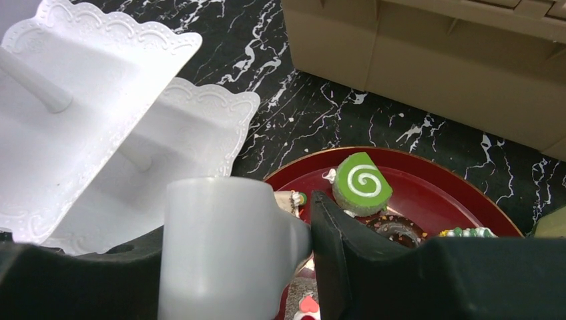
- For the chocolate donut, what's the left/right correction for the gripper?
- 4.3 inches right
